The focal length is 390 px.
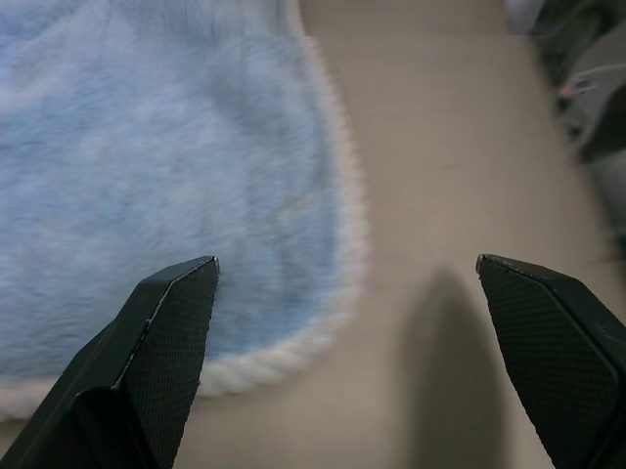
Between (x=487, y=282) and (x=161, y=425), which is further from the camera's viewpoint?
(x=487, y=282)

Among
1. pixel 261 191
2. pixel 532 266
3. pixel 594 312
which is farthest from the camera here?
pixel 261 191

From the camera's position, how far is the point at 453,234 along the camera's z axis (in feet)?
0.39

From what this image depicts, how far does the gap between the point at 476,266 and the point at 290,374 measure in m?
0.06

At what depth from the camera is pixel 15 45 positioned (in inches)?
5.79

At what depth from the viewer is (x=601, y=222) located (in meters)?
0.13

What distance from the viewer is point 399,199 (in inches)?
4.87

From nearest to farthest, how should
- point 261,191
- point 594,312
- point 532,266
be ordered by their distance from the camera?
point 594,312 < point 532,266 < point 261,191

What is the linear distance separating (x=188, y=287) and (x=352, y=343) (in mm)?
43

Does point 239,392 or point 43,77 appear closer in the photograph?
point 239,392

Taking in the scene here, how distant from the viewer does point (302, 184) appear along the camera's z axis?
0.12m

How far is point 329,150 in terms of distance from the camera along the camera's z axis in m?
0.13

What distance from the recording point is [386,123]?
0.14m

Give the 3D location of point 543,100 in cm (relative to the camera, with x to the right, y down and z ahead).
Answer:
(10.2, -6.1, 17.0)

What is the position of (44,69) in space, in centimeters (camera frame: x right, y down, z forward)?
(-10.1, -6.3, 14.3)

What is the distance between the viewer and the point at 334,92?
153mm

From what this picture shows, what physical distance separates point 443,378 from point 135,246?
3.46 inches

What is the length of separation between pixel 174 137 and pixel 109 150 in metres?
0.02

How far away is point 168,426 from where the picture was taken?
0.229ft

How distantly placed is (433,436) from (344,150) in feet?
0.30

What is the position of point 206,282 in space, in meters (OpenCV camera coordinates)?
(-0.025, 0.011, 0.092)

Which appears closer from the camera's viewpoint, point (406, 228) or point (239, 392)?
point (239, 392)

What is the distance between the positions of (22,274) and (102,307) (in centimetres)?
2.5
